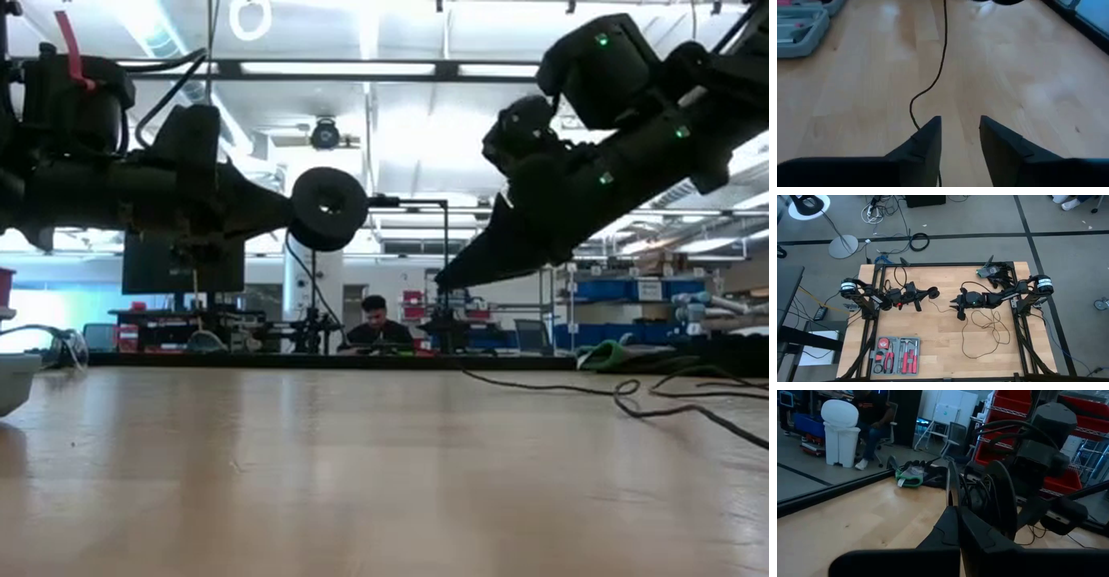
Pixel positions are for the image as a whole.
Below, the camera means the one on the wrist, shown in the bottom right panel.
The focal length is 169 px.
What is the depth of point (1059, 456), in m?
0.22
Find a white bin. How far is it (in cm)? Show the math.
Position in the image: (841, 431)
Edge pixels: (838, 400), (844, 467)
Span in pixels = √((844 − 838)² + (467 − 400)²) = 67 px
Physical span ≈ 93.2 cm
Depth = focal length × physical span / span in pixels = 169 × 93.2 / 67 = 235.1 cm
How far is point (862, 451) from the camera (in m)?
2.98
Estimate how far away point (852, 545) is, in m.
0.25
